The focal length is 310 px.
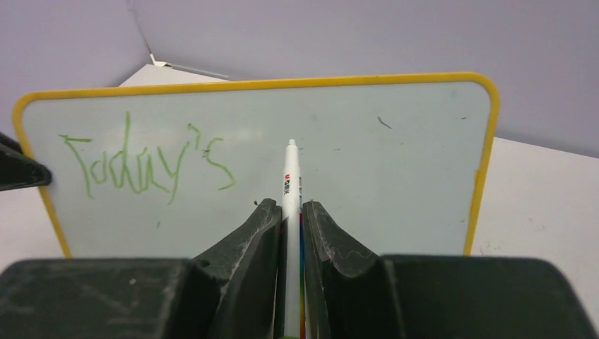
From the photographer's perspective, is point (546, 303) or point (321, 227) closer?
point (546, 303)

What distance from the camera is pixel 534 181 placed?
1.564 ft

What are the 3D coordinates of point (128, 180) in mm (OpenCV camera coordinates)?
(-133, 9, 240)

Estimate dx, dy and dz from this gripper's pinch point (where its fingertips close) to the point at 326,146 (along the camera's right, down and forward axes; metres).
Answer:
(0.025, -0.035, 0.078)

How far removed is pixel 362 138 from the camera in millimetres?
225

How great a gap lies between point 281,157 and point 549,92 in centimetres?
49.6

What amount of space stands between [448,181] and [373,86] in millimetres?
94

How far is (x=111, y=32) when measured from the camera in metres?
0.67

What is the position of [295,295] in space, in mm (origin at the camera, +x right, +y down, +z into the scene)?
(-1, 45, 108)

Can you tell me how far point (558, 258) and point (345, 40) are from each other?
462 mm

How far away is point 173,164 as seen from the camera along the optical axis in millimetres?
236

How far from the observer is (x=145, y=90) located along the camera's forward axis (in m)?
0.22

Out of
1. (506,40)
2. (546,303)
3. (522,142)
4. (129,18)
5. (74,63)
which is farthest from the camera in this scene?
(129,18)

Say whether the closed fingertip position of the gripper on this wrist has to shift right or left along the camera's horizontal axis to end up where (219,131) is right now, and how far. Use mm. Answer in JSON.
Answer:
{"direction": "left", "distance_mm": 54}

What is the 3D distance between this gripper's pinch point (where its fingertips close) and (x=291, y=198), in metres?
0.006

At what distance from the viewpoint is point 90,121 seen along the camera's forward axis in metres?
0.22

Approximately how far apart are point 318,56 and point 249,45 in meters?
0.16

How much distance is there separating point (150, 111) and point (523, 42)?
0.52m

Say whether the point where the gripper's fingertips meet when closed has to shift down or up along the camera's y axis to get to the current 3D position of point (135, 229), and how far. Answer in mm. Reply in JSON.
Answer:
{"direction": "down", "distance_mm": 32}

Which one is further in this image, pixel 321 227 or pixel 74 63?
pixel 74 63

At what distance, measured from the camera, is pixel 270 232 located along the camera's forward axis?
3.88 inches

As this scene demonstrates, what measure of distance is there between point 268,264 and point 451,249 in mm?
219

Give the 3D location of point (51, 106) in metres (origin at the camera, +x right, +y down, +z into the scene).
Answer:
(-0.178, -0.046, 0.220)

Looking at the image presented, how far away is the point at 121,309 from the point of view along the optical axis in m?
0.03

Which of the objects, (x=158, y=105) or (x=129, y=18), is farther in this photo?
(x=129, y=18)

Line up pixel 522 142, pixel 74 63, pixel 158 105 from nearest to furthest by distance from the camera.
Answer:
pixel 158 105, pixel 522 142, pixel 74 63

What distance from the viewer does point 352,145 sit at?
22.7cm
